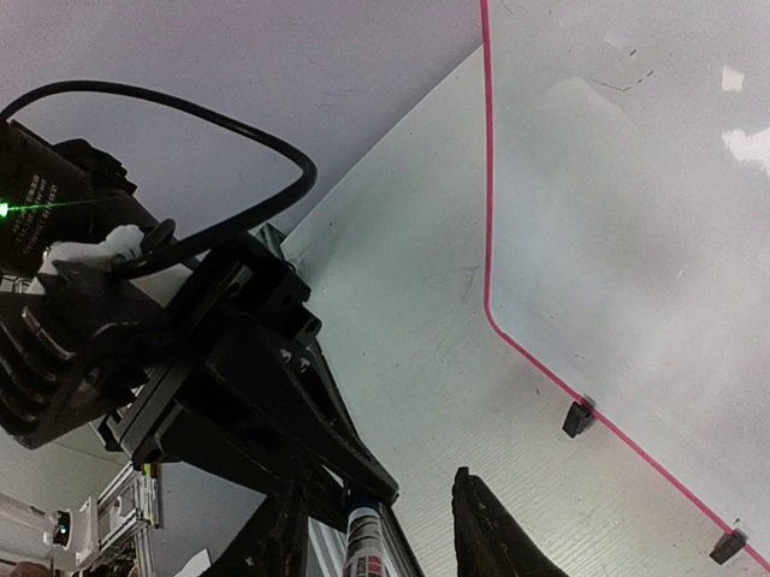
sideways move to the whiteboard at (x=629, y=255): Right 141 mm.
jaw tips to the whiteboard at (x=629, y=255) forward along the gripper's pointing direction: 130 mm.
